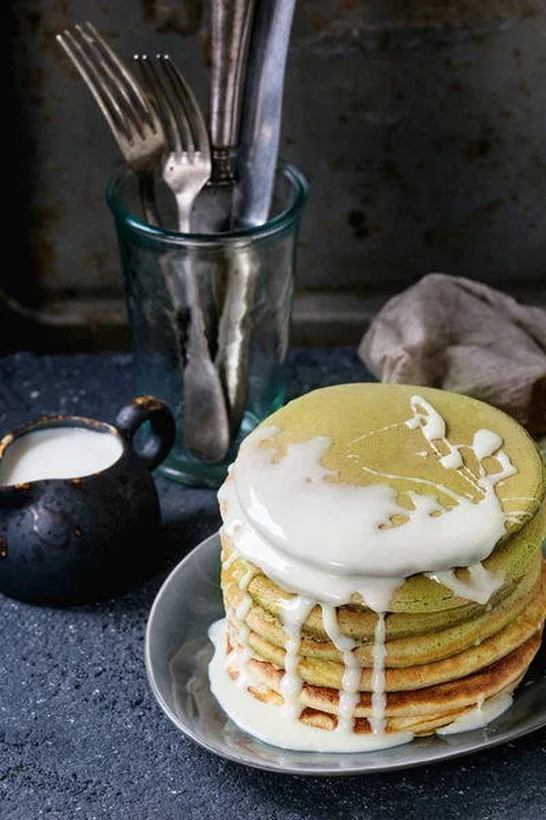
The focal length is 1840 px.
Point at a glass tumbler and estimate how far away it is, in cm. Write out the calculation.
Position in the image: (213, 315)
Edges: (208, 484), (279, 167)
Apparent size = sqrt((279 - 208)^2 + (484 - 167)^2) = 325 px
Real size: about 13.5 cm
Depth = focal length * real size / apparent size = 1840 * 13.5 / 325 = 76.4 cm
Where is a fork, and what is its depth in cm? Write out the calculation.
Position in the image: (184, 192)
Edges: (165, 55), (209, 459)
Apparent size = sqrt((209 - 165)^2 + (459 - 55)^2) = 406 px
Real size: about 16.4 cm
Depth = focal length * real size / apparent size = 1840 * 16.4 / 406 = 74.3 cm
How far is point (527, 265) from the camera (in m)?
0.871
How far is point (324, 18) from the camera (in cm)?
80.1
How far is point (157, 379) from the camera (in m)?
0.790
